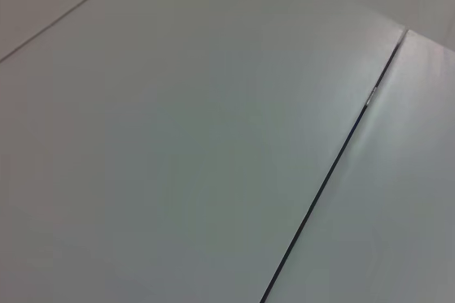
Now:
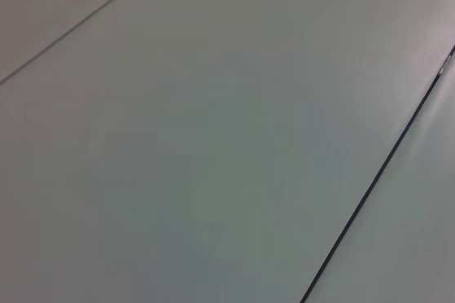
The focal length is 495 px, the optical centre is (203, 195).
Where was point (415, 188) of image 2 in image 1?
[349, 216]
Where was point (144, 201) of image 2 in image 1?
[75, 241]
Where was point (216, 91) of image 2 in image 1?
[150, 124]
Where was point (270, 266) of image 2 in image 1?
out of view
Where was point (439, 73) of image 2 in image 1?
[367, 104]
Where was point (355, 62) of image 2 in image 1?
[286, 95]
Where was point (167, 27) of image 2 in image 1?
[98, 60]
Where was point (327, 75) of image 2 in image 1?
[260, 107]
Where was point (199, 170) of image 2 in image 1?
[134, 206]
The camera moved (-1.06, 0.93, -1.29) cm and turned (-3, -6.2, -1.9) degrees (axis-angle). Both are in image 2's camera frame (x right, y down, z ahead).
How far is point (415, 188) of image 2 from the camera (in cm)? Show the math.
Match in image 1: (349, 216)
Lens distortion: small
Corrected for the turn = (349, 216) rotated by (3, 6.2, 1.9) degrees = (409, 196)
Parallax in y = 196 - 188 = 8 px, too small to triangulate
Estimated depth ≈ 53.3 cm
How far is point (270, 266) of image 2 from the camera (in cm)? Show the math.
Match in image 1: out of view, so can't triangulate
Estimated depth ≈ 46.7 cm
